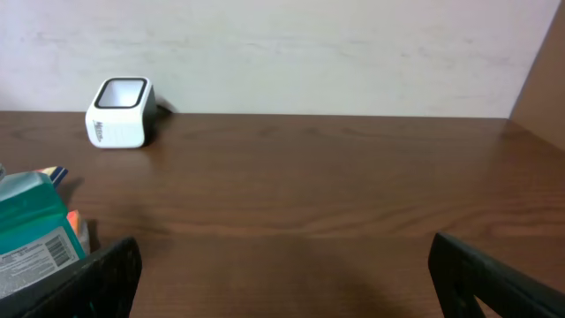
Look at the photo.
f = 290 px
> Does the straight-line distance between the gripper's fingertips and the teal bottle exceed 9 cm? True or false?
True
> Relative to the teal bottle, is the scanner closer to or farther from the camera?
farther
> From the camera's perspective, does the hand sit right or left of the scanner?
right
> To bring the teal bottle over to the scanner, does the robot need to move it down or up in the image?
up
